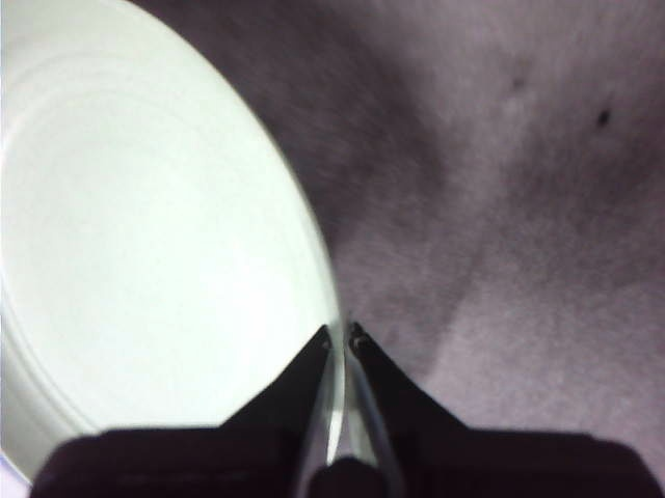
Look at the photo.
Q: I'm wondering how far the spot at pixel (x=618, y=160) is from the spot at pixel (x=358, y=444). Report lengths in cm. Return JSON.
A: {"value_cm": 10.8}
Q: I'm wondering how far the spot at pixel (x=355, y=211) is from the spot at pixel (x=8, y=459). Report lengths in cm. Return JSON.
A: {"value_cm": 17.5}
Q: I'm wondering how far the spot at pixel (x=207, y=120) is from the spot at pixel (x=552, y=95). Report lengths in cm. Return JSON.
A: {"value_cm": 10.7}
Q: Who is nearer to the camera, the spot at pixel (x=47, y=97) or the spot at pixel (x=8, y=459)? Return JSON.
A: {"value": "spot at pixel (x=47, y=97)"}
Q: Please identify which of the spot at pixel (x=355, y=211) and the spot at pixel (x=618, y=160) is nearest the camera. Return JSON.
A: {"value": "spot at pixel (x=618, y=160)"}
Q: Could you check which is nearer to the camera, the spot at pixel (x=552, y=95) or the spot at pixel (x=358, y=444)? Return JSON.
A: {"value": "spot at pixel (x=358, y=444)"}
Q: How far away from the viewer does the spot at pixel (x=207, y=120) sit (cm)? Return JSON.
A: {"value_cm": 15.3}
